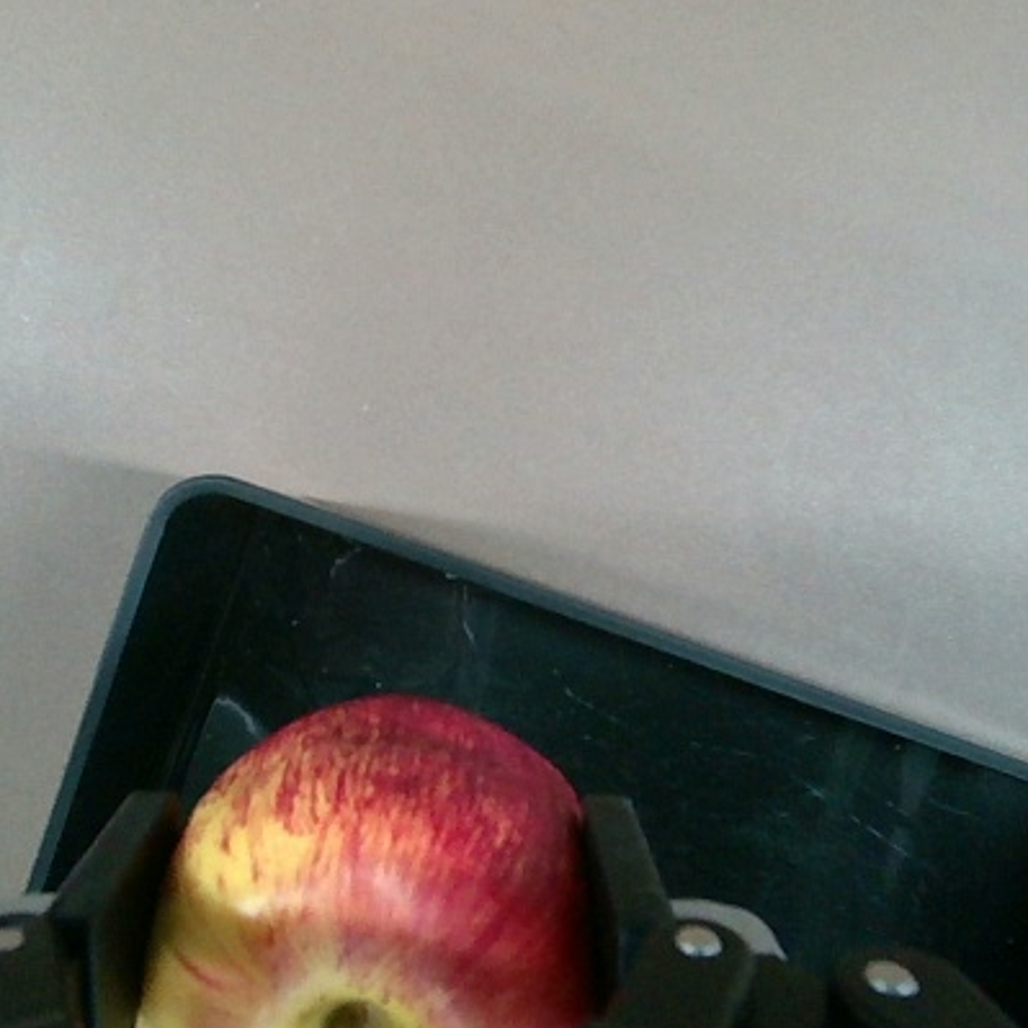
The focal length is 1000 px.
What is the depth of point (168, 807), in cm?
15.8
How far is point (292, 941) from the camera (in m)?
0.124
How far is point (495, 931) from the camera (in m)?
0.125
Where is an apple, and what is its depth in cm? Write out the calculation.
Location: (369, 900)
Opposite edges: (163, 899), (586, 899)
Span in the image = 586 - 163 = 423 px
Physical span ≈ 5.6 cm
Depth = focal length × physical span / span in the image = 1000 × 5.6 / 423 = 13.2 cm
